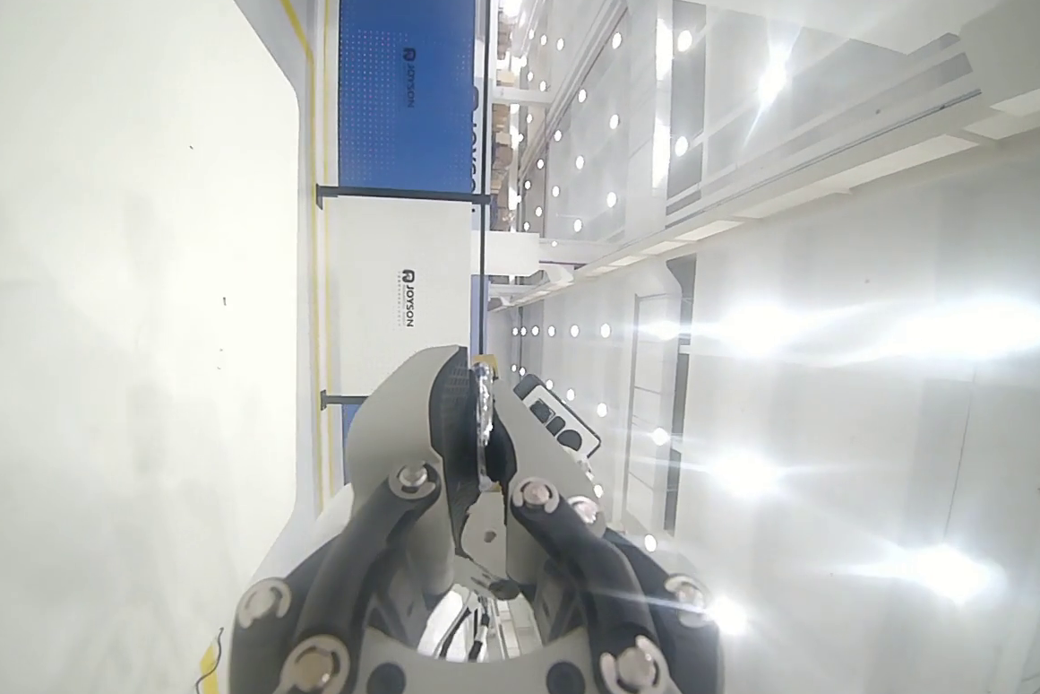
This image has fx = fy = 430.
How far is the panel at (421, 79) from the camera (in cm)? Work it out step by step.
Physical size: about 92.3 cm
Edges: (338, 77), (475, 81)
Size in pixels = sqrt((475 - 338)^2 + (81 - 77)^2) = 137 px
Distance from the camera = focal length * physical size / size in pixels = 430 * 92.3 / 137 = 289.7 cm
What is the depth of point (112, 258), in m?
0.247
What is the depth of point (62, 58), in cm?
19.2
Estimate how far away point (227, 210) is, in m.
0.391
